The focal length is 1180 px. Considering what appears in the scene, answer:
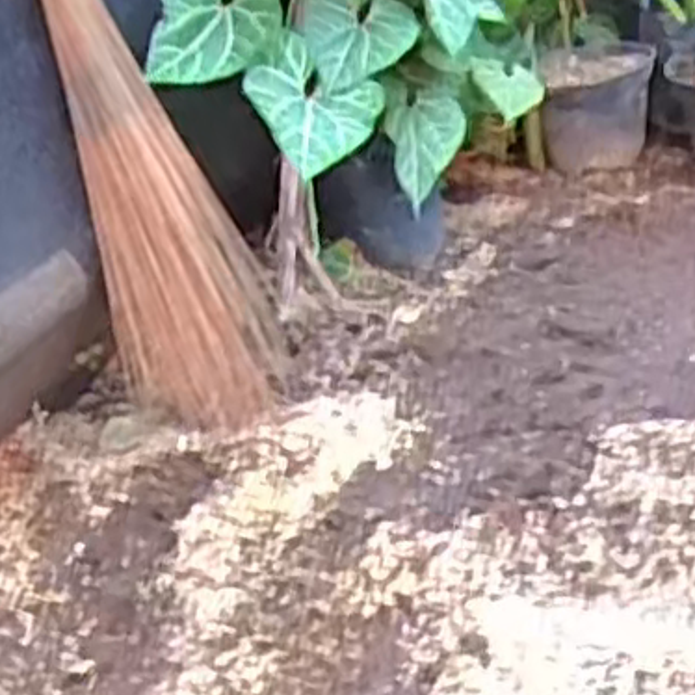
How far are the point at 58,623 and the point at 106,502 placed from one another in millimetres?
141

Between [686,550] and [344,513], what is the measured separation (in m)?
0.304

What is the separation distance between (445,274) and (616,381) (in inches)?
13.44

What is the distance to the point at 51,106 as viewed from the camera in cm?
110.4

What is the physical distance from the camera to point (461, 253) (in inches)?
59.44

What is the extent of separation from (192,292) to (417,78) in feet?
1.509

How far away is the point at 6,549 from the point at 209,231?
0.352 meters

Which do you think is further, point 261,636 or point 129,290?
point 129,290

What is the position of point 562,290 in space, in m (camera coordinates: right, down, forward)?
(0.254, -0.067, 1.390)

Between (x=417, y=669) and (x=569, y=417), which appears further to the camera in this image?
(x=569, y=417)

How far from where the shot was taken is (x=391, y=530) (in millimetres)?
1018

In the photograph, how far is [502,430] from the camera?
115.0cm

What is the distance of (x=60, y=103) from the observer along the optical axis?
111.3 centimetres

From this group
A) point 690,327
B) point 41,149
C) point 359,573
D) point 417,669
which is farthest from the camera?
point 690,327

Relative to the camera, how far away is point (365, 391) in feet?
4.018

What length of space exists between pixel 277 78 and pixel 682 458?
552 millimetres

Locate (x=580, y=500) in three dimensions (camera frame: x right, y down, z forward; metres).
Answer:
(0.205, 0.135, 1.024)

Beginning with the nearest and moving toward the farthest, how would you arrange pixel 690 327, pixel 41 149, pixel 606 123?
1. pixel 41 149
2. pixel 690 327
3. pixel 606 123

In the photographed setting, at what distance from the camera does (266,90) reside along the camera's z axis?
1201 millimetres

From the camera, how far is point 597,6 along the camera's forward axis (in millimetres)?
2094

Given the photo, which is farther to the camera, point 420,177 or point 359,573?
point 420,177

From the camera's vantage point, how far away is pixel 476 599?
3.070 ft

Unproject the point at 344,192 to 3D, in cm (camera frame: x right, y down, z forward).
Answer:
(-0.3, -18.5, 142.9)
